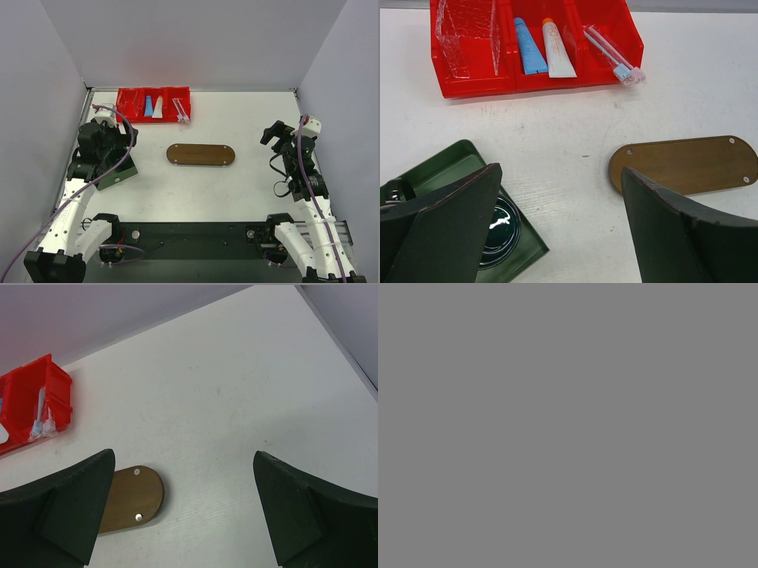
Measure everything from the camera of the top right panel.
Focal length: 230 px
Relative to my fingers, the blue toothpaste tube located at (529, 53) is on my left.
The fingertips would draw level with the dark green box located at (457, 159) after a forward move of 0.13 m.
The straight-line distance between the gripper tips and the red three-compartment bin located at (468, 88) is 0.31 m.
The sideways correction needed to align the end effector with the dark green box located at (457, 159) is 0.17 m to the left.
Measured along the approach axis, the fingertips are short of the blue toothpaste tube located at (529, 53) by 0.31 m.
